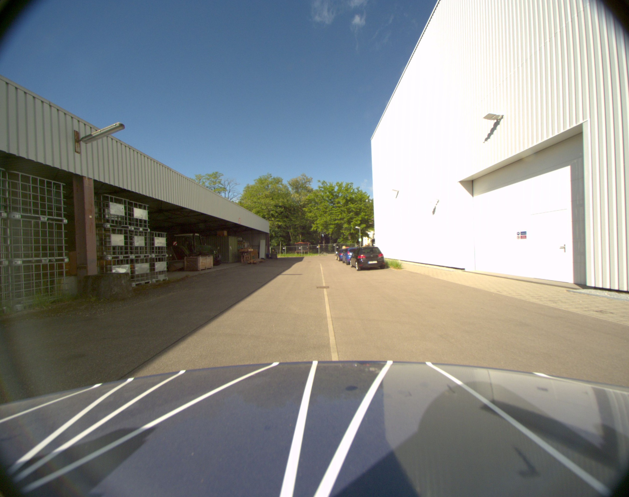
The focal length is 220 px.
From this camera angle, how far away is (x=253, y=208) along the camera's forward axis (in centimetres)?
4476

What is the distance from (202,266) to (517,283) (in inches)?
667

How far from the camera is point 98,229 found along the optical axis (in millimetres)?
7983

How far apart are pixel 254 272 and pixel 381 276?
8.54m

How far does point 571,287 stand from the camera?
6646mm

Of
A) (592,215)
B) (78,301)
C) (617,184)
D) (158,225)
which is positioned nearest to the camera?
(617,184)

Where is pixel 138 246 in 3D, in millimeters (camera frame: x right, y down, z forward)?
(-7308, -175, 9095)

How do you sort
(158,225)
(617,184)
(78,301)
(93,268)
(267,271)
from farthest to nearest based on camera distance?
1. (158,225)
2. (267,271)
3. (93,268)
4. (78,301)
5. (617,184)

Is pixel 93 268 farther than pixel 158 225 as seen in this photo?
No

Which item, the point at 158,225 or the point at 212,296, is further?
the point at 158,225

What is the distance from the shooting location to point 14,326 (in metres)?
4.93

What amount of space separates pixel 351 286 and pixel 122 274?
886cm

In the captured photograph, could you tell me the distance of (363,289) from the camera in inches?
338

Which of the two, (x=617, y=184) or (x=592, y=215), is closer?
(x=617, y=184)

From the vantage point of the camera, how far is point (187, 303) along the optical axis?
22.3 feet

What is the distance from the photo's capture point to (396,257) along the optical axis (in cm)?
1984

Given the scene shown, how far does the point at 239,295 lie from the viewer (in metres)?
7.86

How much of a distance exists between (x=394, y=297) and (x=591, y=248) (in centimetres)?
492

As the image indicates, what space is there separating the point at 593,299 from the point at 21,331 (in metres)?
13.1

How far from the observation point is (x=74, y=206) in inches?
277

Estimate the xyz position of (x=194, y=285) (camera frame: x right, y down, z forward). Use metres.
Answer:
(-5.55, 1.59, 10.14)

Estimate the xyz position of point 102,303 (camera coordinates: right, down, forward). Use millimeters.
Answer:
(-6426, 1585, 6638)

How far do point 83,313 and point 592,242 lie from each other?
1324 centimetres
